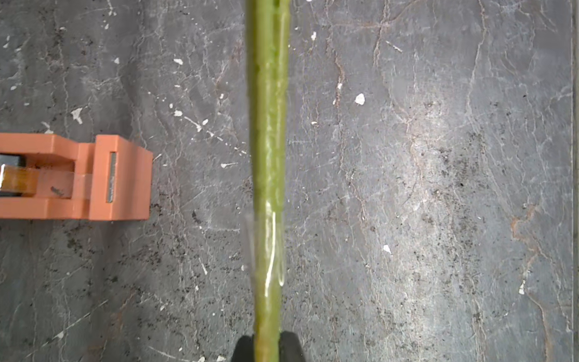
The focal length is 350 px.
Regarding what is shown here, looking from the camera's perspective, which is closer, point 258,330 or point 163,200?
point 258,330

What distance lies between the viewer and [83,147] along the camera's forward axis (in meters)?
0.204

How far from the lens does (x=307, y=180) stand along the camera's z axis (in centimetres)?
24.3

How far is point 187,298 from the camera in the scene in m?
0.232

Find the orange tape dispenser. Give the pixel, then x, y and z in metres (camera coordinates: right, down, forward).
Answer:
(24,177), at (-0.145, -0.002, 0.181)

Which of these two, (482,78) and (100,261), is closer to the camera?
(100,261)

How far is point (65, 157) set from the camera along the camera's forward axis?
0.192 m

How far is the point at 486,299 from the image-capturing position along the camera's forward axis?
0.796 ft

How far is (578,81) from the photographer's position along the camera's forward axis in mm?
260

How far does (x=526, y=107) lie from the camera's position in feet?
0.841

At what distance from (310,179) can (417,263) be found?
0.289 ft

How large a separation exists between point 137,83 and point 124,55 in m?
0.022

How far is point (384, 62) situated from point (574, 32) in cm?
14.1

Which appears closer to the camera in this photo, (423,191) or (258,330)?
(258,330)

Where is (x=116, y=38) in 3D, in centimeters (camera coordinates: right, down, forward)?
(-12.9, -9.9, 24.5)

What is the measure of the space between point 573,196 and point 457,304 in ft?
0.354

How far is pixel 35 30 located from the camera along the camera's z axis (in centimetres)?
24.3

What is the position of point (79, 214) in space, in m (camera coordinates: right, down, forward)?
(-0.124, 0.018, 0.199)
